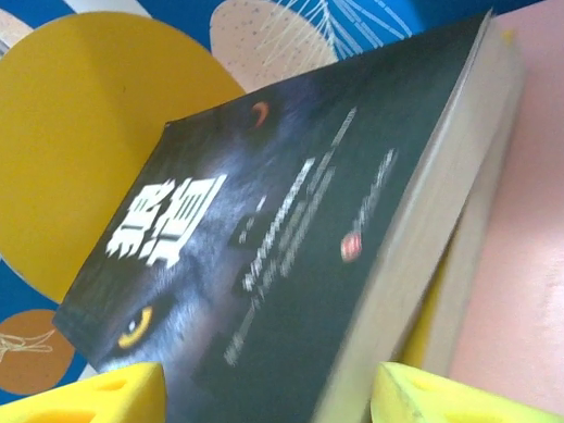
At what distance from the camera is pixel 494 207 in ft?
0.44

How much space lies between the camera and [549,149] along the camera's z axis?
0.13m

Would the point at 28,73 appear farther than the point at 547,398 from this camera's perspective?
Yes

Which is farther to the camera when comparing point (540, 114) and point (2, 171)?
point (2, 171)

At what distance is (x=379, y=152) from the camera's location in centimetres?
12.6

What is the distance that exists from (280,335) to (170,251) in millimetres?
85

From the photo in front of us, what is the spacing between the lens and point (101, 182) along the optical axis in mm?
261

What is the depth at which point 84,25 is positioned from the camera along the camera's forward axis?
0.25 meters

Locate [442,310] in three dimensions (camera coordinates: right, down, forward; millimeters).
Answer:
(43, 27, 116)

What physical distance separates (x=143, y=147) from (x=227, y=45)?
11.70 inches

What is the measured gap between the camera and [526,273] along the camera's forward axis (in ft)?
0.38

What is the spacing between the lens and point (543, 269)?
11.3cm

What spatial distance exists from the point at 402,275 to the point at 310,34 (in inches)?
16.08

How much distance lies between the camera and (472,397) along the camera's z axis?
2.90 inches

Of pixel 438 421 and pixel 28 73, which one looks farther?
pixel 28 73

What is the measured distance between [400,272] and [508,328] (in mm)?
31

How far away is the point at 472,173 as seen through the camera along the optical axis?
0.417 ft

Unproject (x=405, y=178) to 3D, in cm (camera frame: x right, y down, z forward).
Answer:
(3.2, -0.8, 11.3)

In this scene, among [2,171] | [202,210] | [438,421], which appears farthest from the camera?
[2,171]

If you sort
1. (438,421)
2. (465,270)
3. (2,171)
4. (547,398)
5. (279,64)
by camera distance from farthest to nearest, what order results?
(279,64) → (2,171) → (465,270) → (547,398) → (438,421)

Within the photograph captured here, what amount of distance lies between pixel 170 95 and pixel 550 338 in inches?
10.18

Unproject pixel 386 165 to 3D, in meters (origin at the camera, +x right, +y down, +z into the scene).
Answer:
(0.029, -0.013, 0.121)

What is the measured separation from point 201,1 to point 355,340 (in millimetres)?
484
